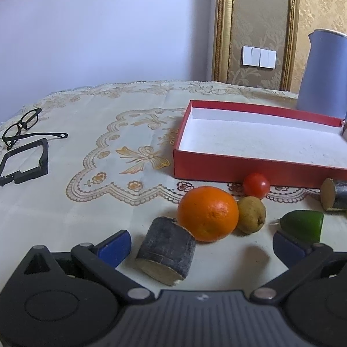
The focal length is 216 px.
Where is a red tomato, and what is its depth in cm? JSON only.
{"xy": [256, 185], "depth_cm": 20.0}
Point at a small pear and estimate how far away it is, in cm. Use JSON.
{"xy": [251, 214], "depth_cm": 16.4}
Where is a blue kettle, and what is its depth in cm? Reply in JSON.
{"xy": [337, 74], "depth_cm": 37.9}
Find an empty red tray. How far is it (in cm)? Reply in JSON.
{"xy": [283, 172], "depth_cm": 21.1}
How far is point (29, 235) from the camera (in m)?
0.14
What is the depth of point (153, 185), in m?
0.22
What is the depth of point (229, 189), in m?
0.22
